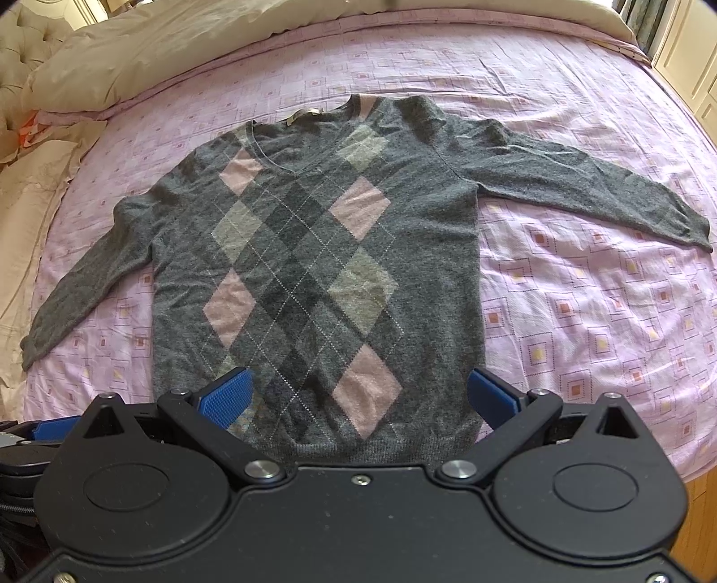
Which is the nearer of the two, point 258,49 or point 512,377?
point 512,377

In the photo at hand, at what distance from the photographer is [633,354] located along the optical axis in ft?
0.884

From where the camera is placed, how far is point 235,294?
1.131 feet

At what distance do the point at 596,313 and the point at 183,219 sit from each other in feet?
1.694

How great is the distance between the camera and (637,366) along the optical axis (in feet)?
0.865

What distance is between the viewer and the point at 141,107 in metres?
0.564

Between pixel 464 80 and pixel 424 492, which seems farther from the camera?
pixel 464 80

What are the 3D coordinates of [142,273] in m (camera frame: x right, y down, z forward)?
(-0.297, -0.030, 0.379)

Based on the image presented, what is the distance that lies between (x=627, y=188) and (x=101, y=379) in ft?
2.497

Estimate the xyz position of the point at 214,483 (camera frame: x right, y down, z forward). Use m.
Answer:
(-0.027, 0.035, 0.050)

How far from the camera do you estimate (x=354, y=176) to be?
1.255ft

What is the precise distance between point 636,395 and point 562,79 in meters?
0.539

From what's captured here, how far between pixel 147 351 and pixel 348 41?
652 millimetres

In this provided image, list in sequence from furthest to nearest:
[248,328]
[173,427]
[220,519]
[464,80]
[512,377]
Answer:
[464,80] > [248,328] > [512,377] > [173,427] > [220,519]

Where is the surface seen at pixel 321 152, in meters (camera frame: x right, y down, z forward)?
(-0.055, -0.188, 0.407)

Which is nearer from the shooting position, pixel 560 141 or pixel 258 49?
pixel 560 141

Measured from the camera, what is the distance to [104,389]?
328mm

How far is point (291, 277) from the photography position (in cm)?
34.2

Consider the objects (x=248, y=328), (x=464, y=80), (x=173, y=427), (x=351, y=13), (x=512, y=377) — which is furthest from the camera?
(x=351, y=13)

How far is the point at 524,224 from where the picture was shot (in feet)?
1.106

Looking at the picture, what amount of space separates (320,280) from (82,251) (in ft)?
1.482

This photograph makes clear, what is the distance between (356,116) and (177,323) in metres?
0.360

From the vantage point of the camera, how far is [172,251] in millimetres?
378
